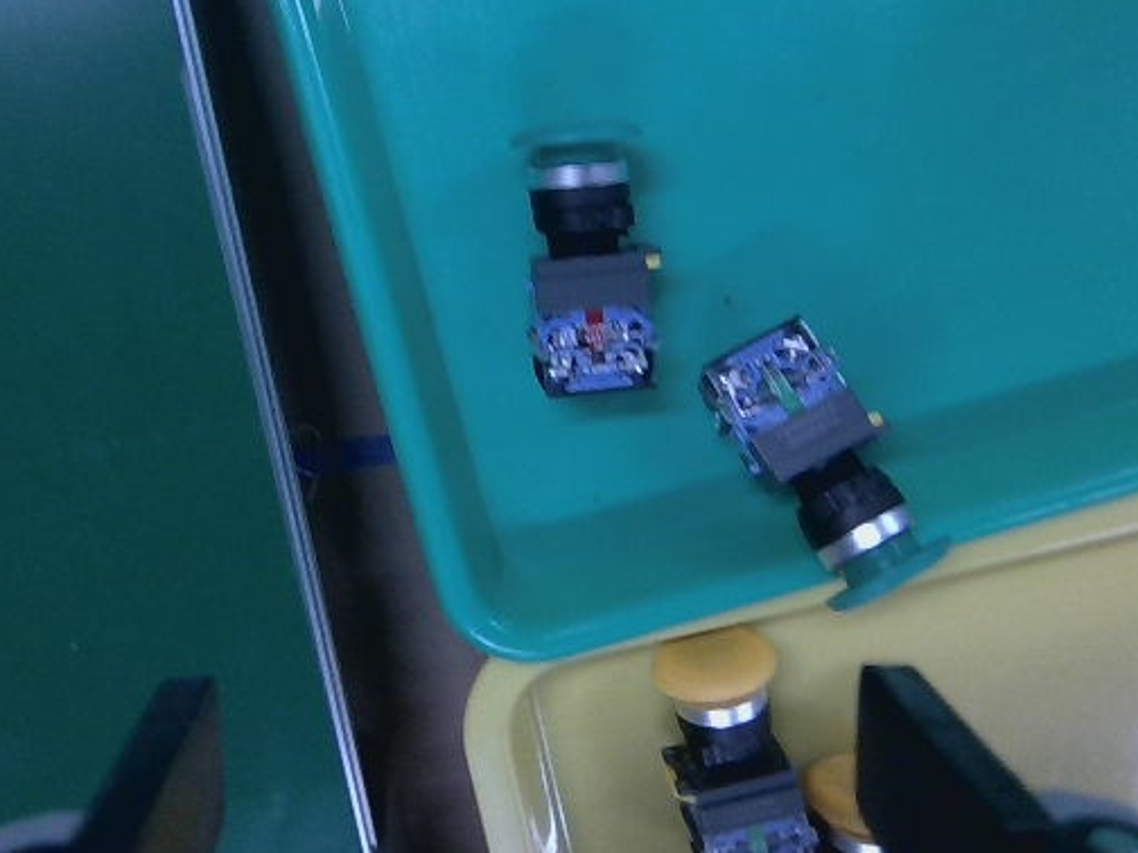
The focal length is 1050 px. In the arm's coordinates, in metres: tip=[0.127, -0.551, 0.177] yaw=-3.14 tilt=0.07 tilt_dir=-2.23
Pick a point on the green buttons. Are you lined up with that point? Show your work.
Green buttons: pixel (590, 260)
Spot straight below the gripper: (469, 475)
Error right in the image ≈ 0.035 m
Error up in the image ≈ 0.066 m
Image right, in the arm's axes = (cos(yaw), sin(yaw)) = (cos(-3.14), sin(-3.14)) = (-1.000, -0.002)
Image up, in the arm's axes = (-sin(yaw), cos(yaw)) = (0.002, -1.000)
Move = error right × image right + error up × image up = 0.035 × (-1.000, -0.002) + 0.066 × (0.002, -1.000) = (-0.035, -0.066) m
Goal = tip + move = (0.127, -0.551) + (-0.035, -0.066) = (0.092, -0.617) m
Distance to move = √((-0.035)² + (-0.066)²) = 0.075 m
Lined up (within 0.02 m)? 0.075 ≥ 0.02, so no
